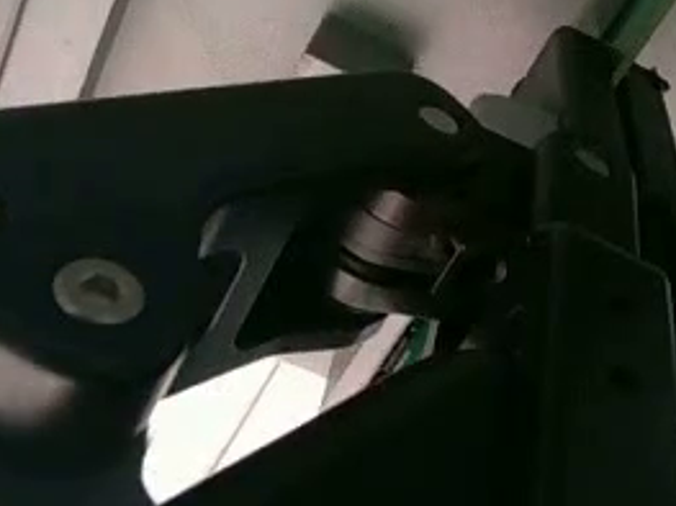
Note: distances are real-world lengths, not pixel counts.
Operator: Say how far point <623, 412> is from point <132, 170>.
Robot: 4.6 centimeters.
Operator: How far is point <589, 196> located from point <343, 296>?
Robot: 3.0 centimeters.
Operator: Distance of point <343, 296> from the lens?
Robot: 11.3 centimeters.
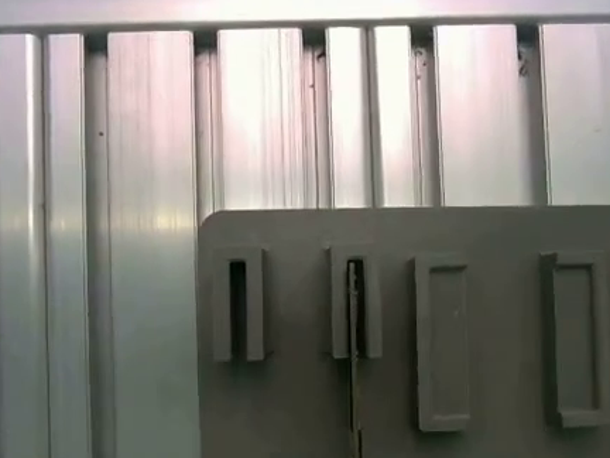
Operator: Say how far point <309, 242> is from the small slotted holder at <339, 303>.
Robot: 2.6 centimeters.
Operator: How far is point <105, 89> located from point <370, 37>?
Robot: 10.0 centimeters.
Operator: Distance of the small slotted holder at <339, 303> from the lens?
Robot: 17.8 centimeters.
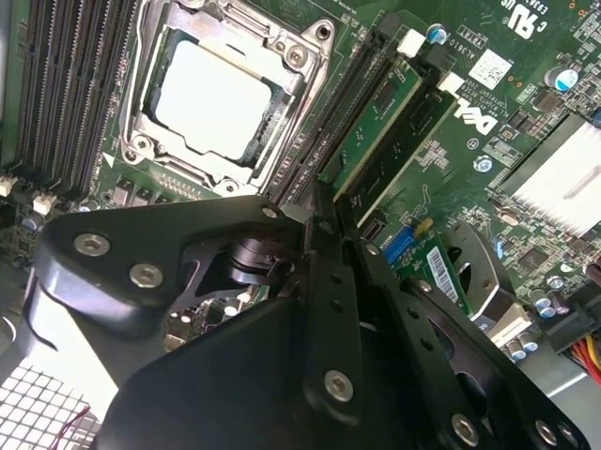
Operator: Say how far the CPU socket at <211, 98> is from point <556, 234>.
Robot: 18.3 centimeters.
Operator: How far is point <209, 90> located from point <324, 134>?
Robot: 5.4 centimeters.
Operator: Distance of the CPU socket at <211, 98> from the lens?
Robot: 16.0 centimeters.
